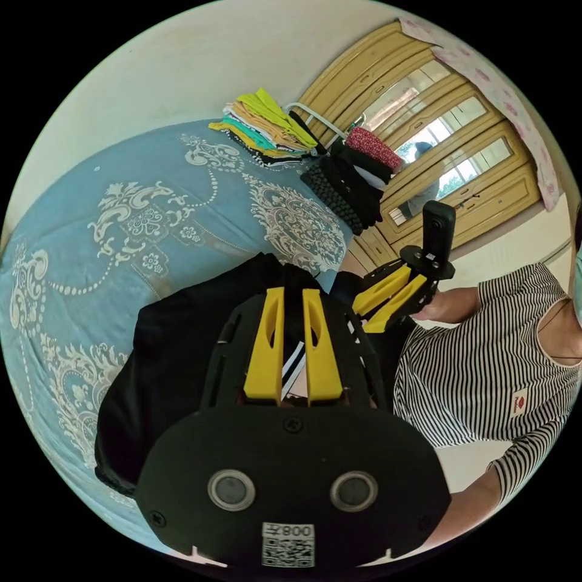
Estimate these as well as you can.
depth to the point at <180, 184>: 40 centimetres
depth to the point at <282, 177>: 67 centimetres
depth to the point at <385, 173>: 82 centimetres
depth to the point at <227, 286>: 36 centimetres
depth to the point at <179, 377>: 25 centimetres
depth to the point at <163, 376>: 24 centimetres
